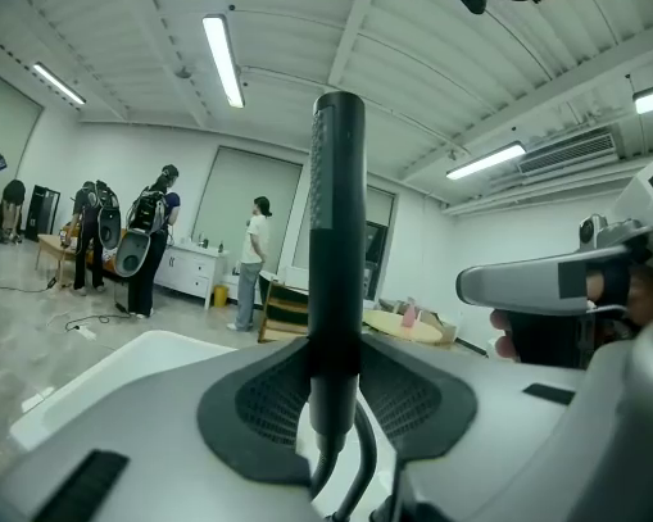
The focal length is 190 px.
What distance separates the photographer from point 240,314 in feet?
6.706

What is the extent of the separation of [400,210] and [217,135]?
3.478 m

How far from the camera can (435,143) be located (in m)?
2.052

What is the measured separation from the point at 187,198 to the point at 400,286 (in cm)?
389.2

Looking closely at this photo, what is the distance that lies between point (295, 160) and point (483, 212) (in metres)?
3.482

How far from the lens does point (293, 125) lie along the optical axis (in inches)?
94.10

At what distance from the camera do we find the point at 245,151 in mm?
2772

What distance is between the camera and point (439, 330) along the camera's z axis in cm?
222.6

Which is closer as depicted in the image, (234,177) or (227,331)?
(227,331)

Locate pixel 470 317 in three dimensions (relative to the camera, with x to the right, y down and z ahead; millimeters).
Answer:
(2474, 1017, 2850)

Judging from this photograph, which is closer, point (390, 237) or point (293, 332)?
point (293, 332)

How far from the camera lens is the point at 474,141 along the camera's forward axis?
5.194 feet

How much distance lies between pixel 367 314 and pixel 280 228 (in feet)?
7.089

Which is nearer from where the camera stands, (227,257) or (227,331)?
(227,331)

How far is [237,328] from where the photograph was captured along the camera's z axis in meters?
2.030

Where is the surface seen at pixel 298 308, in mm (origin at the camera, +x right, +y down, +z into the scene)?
(-299, 507, 2029)

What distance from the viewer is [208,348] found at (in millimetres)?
722

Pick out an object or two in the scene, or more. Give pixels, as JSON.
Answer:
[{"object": "thin black hose", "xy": [367, 458]}]
